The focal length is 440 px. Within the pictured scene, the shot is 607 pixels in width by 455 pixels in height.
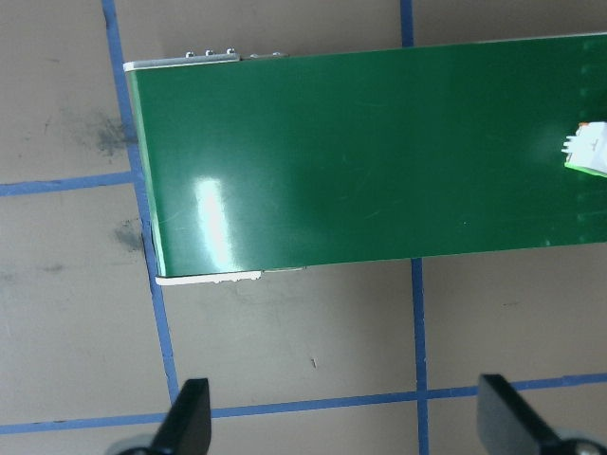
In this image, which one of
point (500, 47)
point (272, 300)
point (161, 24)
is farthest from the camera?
point (272, 300)

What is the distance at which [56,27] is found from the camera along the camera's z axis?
36.4cm

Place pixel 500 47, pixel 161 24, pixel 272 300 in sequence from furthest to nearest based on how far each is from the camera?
pixel 272 300
pixel 161 24
pixel 500 47

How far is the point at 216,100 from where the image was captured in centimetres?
31.1

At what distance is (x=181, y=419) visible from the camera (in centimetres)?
11.8

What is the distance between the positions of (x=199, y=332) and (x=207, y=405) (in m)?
0.288

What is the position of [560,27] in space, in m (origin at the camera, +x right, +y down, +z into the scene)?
(0.211, -0.166, 0.366)

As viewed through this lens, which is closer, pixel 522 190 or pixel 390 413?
pixel 522 190

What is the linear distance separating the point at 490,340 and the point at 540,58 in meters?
0.256

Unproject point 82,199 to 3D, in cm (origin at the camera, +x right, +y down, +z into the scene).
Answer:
(-20.3, -2.3, 39.3)

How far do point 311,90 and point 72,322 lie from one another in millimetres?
313

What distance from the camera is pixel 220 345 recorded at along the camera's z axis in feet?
1.382

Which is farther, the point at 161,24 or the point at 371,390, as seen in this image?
the point at 371,390

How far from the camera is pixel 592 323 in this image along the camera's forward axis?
419 millimetres

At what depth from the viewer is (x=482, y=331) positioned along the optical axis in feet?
1.378

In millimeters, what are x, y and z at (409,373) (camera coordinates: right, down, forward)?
(98, 146, 428)

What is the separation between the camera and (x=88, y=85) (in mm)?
373

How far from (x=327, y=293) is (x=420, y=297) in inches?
3.45

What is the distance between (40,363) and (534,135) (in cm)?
48.2

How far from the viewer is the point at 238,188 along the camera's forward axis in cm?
32.4

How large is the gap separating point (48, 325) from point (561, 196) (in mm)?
461

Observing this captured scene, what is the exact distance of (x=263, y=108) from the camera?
0.313 meters

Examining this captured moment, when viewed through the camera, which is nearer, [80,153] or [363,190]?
[363,190]
